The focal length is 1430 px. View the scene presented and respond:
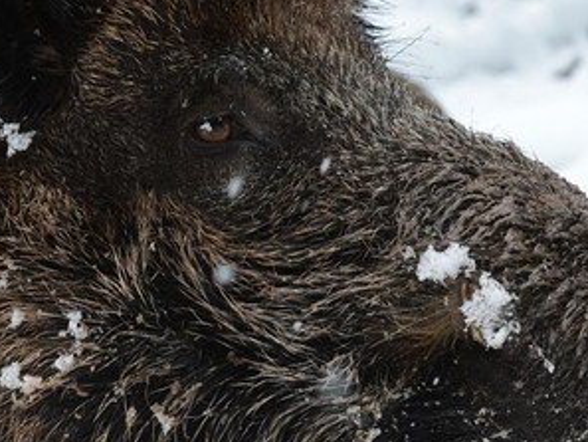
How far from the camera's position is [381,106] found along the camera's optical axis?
284 centimetres

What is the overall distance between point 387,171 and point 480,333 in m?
0.41

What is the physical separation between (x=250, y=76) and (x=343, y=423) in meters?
0.70

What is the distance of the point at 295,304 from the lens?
8.90 ft

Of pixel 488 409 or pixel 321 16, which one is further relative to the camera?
pixel 321 16

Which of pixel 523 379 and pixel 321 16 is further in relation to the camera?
pixel 321 16

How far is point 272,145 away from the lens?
2785mm

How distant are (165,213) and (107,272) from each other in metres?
0.16

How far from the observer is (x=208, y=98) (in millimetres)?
2795

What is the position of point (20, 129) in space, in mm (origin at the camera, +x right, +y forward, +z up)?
(-532, 2794, 178)

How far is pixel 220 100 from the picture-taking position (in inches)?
110

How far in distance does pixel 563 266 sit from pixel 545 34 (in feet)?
38.9

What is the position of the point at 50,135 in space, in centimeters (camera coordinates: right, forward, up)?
(-48, 281, 17)

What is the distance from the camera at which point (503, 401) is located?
247 cm

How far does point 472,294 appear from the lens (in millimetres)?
2474

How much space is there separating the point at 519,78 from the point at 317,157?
32.5 ft

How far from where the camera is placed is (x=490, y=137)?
284cm

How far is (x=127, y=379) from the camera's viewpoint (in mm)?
2707

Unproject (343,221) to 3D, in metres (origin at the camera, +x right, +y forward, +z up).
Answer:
(0.09, 2.71, 0.00)

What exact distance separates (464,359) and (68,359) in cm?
75
